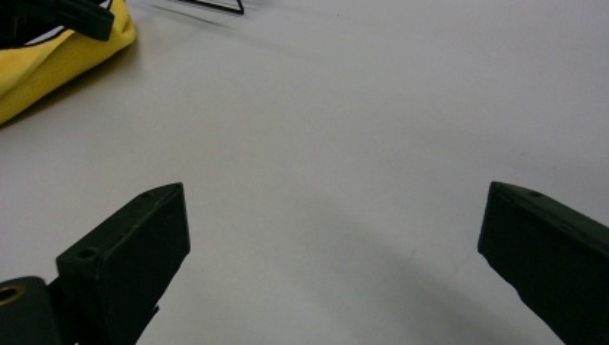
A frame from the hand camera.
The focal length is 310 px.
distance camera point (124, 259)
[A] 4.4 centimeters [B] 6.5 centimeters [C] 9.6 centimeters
B

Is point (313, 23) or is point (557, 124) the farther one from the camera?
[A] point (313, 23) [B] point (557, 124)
A

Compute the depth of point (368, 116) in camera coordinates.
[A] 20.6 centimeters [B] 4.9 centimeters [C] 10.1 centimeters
A

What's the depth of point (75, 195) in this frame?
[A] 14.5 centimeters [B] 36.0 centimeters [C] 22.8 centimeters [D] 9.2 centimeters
C

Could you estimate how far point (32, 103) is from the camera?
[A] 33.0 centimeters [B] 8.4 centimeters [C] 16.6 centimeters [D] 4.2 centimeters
A

